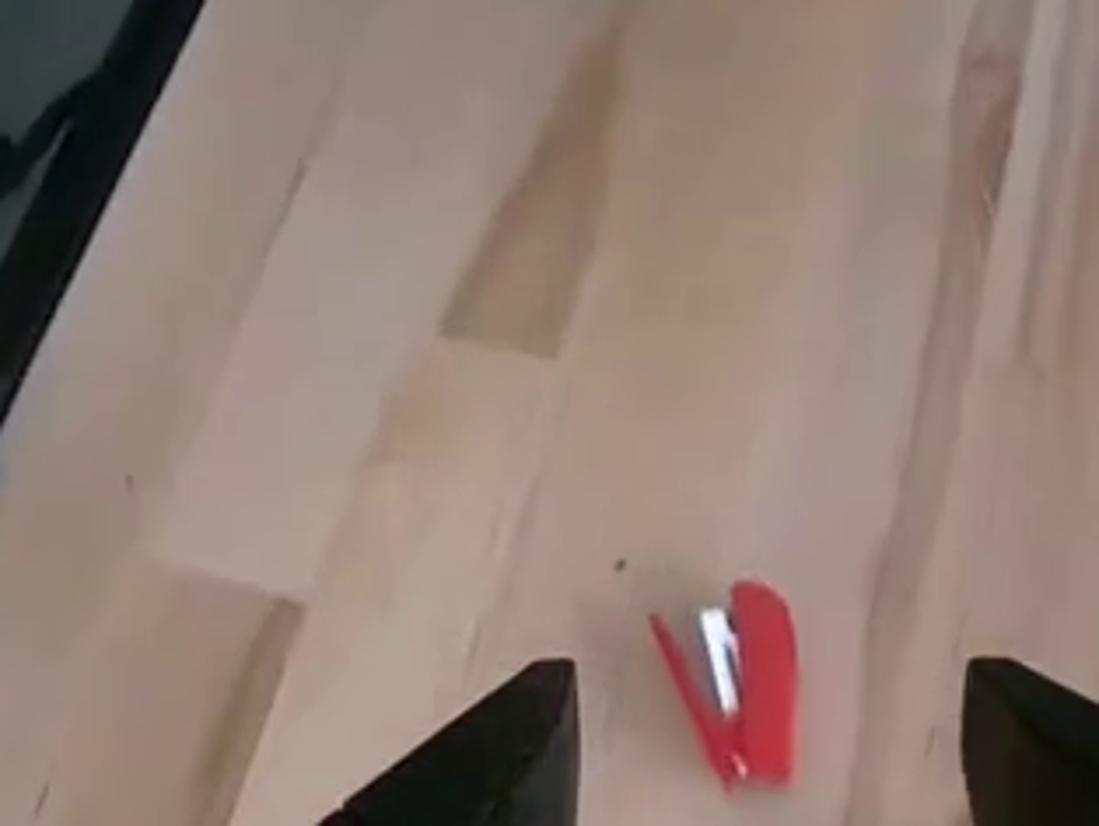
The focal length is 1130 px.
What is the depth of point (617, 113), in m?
0.30
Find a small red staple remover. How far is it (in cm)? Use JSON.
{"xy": [747, 705], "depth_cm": 22.8}
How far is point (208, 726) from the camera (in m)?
0.25
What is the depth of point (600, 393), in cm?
27.1
